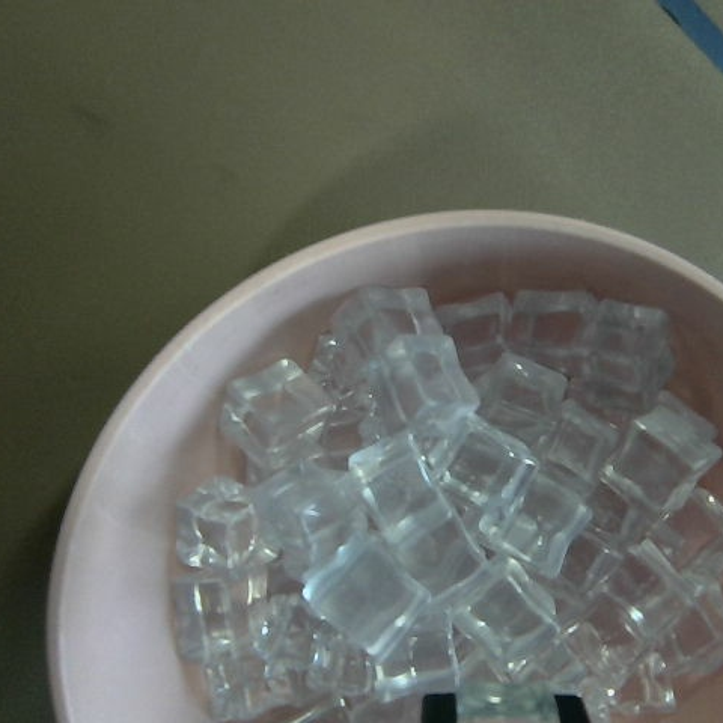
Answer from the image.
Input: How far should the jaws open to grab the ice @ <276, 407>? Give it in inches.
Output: 1.1 inches
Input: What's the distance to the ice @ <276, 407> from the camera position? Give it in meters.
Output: 0.205 meters
